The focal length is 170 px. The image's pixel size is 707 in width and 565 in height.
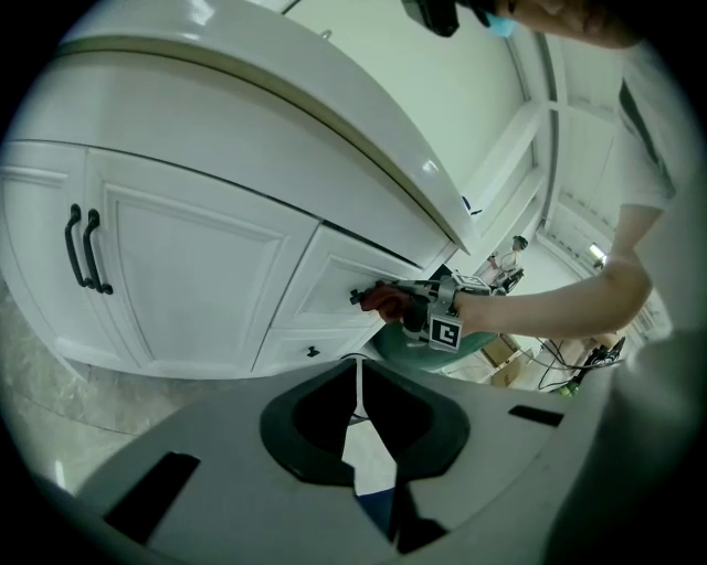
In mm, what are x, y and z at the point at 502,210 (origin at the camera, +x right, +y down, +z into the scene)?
(1812, -874, 1593)

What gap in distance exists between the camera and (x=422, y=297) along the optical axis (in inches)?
12.58

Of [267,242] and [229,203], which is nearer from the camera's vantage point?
[229,203]

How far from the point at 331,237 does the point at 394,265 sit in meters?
0.154

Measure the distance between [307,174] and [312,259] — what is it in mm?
114

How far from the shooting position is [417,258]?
1.137ft

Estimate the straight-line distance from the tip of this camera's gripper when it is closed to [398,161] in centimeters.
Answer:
18.2

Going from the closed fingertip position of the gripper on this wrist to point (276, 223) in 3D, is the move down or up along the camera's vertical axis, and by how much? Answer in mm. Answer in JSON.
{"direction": "up", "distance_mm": 120}

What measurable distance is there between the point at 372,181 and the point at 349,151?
0.049 m

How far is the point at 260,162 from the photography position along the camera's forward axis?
12.9 centimetres

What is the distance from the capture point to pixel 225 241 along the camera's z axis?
16.3cm

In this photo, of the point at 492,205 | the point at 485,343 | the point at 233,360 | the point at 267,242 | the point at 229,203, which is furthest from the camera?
the point at 492,205

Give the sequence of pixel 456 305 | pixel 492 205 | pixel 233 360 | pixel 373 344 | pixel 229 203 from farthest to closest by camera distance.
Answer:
pixel 492 205 > pixel 373 344 > pixel 233 360 > pixel 456 305 > pixel 229 203

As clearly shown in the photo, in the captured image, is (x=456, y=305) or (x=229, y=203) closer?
(x=229, y=203)

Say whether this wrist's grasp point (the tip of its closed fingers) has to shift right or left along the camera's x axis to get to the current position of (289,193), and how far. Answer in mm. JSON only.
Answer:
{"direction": "left", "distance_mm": 80}

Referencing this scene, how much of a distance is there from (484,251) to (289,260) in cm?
231.9

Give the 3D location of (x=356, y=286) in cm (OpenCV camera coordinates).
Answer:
(0.0, 1.2, 32.5)

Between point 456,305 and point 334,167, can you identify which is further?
point 456,305

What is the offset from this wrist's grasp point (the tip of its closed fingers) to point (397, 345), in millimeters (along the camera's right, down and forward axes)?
(239, 343, 841)

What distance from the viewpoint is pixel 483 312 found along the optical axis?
22.6 centimetres

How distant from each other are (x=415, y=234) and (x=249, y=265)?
27.6 centimetres

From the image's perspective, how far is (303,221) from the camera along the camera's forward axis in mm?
192

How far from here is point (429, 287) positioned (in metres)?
0.311

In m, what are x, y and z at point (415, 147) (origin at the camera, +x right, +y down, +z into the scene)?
(0.062, -0.138, 0.141)

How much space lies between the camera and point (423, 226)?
0.289 metres

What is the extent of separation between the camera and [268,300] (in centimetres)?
25.0

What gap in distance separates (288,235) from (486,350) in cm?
326.5
